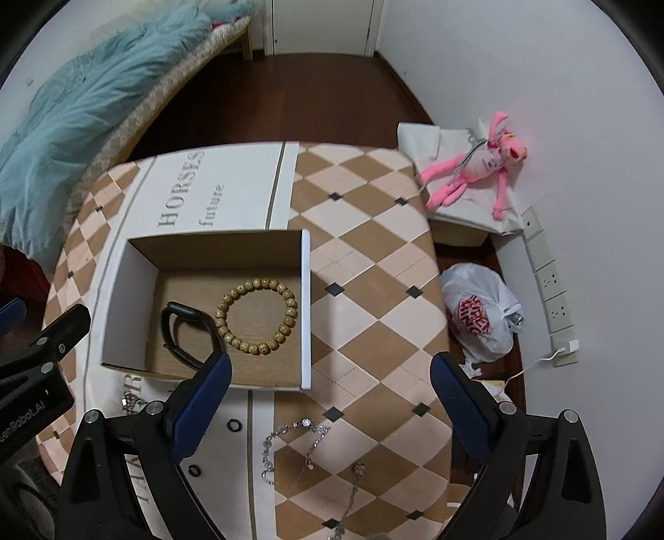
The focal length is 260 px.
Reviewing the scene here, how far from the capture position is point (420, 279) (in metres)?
0.266

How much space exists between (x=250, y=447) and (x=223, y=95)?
1.718 meters

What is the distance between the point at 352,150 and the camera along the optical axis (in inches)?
13.34

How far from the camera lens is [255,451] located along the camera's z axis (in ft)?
0.619

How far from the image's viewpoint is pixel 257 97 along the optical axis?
3.741ft

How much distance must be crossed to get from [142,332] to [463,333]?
681 mm

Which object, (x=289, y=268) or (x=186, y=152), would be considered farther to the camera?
(x=186, y=152)

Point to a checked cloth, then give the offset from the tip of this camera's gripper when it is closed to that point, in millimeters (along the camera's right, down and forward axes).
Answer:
(373,266), offset (45, -54, 138)

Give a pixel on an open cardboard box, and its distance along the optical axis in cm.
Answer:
(124, 299), 18.1 cm

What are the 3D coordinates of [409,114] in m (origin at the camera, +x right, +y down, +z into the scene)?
(0.445, -0.941, 1.163)

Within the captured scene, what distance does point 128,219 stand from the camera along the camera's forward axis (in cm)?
27.1

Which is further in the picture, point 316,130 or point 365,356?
point 316,130

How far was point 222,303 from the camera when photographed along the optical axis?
9.19 inches

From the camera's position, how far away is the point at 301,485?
0.179 meters

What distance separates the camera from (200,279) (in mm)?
246

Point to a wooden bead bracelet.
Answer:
(257, 317)

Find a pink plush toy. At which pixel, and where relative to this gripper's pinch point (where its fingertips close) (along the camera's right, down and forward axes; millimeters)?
(477,166), offset (435, -380, 483)

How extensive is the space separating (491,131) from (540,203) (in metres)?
0.253

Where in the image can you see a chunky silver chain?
(130, 401)

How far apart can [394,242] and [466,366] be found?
55.9cm

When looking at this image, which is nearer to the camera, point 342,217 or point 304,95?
point 342,217

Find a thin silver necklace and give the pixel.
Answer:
(294, 452)

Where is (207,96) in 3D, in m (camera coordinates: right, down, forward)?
(-0.777, -1.174, 1.158)
